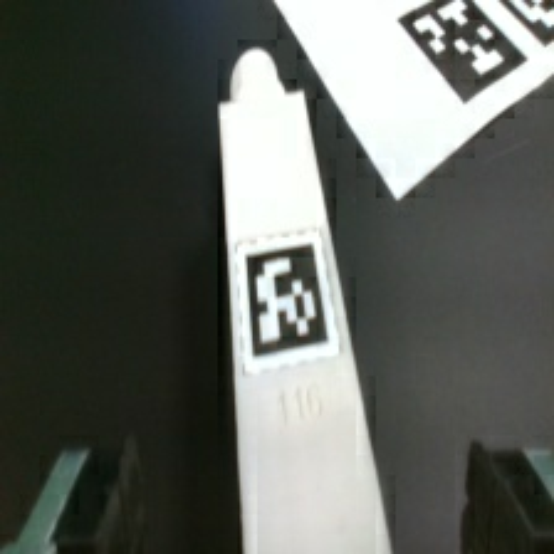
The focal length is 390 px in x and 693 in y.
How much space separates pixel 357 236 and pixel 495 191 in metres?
0.063

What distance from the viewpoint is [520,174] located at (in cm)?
17.2

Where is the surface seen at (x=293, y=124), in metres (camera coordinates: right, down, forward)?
(0.004, -0.029, 0.135)

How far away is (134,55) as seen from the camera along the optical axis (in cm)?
20.2

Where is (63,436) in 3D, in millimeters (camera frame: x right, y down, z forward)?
(-70, 29, 125)

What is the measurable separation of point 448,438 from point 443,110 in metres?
0.099

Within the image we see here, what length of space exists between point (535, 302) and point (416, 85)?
80 millimetres

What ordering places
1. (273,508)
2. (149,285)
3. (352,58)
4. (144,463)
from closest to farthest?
(273,508), (144,463), (149,285), (352,58)

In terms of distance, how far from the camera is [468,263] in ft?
0.503

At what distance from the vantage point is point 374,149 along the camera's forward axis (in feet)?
0.580

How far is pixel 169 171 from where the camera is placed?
171 mm

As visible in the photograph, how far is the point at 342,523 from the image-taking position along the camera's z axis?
85 mm

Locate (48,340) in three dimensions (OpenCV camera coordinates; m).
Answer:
(-0.082, 0.013, 0.139)

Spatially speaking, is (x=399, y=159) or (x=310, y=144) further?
(x=399, y=159)

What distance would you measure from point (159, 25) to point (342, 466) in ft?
0.582

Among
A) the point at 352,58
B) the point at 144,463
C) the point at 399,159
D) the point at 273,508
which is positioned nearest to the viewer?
the point at 273,508

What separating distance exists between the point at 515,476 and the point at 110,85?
190 millimetres

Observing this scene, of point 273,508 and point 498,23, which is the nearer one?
point 273,508

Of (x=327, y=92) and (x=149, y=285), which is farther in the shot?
(x=327, y=92)

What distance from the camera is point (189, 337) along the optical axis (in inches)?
5.49

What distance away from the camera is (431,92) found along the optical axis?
19.2 centimetres

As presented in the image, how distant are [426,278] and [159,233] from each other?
0.346 feet

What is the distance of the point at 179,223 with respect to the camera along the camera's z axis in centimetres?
16.0
